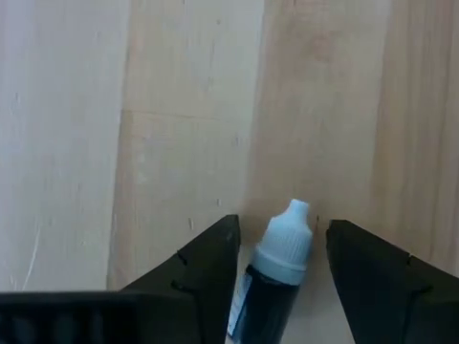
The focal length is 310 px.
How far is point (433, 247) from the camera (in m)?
0.118
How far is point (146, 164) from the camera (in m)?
0.111
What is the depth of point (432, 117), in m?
0.115
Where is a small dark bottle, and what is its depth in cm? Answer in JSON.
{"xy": [273, 278], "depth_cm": 9.8}
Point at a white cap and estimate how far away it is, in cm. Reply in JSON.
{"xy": [283, 247], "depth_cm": 9.9}
